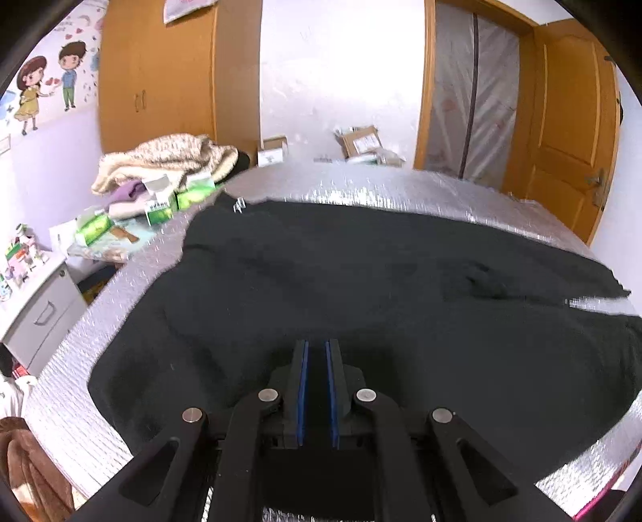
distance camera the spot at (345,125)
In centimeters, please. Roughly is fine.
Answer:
122 cm
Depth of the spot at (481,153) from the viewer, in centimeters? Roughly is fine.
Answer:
134 cm
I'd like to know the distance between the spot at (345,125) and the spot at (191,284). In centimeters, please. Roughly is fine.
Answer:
141 cm
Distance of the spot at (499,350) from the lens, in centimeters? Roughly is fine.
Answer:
14 cm
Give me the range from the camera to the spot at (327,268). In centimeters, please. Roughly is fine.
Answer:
19 cm
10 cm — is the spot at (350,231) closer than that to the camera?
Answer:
no
